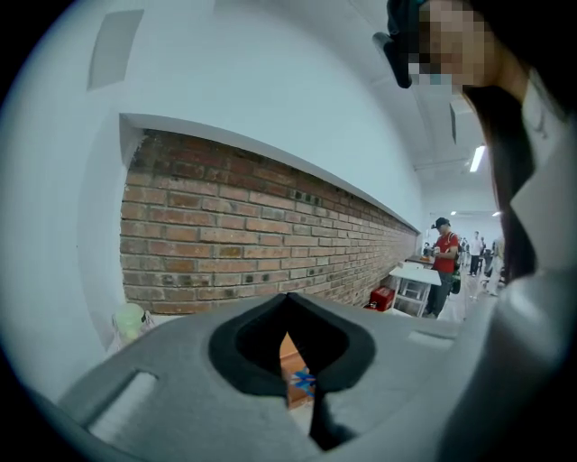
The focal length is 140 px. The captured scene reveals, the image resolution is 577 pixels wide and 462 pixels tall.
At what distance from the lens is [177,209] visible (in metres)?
0.403

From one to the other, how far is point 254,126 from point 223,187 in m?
0.252

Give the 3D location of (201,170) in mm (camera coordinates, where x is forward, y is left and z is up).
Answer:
(438, 327, 223)

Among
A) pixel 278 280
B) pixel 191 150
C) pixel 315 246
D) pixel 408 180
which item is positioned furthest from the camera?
pixel 408 180

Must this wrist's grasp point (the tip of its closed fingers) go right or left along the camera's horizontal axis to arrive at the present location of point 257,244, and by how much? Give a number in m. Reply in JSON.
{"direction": "left", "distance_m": 0.144}

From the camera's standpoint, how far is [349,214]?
96.8cm

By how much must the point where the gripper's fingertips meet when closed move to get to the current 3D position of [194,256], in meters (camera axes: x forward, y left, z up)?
(0.332, 0.358, -0.049)

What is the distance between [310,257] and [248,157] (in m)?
0.606

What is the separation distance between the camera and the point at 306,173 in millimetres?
718

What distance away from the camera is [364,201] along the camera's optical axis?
1.106 meters

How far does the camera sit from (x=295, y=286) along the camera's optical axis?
713 millimetres

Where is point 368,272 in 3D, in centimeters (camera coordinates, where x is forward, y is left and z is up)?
(123.7, -81.4, -44.8)

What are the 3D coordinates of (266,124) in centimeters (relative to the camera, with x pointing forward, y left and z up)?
(41.6, 7.9, 37.9)

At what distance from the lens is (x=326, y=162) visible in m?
0.595

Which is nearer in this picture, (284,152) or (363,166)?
(284,152)

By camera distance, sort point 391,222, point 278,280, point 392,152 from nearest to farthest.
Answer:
point 278,280, point 392,152, point 391,222

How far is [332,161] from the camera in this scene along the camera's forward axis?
2.027 ft

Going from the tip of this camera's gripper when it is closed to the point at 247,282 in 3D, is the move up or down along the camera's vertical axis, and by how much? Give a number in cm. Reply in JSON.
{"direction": "down", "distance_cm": 18.4}

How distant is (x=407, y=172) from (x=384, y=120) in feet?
3.937

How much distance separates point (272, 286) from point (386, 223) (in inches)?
62.14

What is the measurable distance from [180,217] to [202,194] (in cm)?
11.6

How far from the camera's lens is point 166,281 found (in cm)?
38.1

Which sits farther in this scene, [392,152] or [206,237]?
[392,152]

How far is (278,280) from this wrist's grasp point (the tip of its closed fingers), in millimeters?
579

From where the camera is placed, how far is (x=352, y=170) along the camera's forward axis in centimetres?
72.8

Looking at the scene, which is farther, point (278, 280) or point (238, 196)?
point (278, 280)

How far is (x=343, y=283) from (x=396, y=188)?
1.265 metres
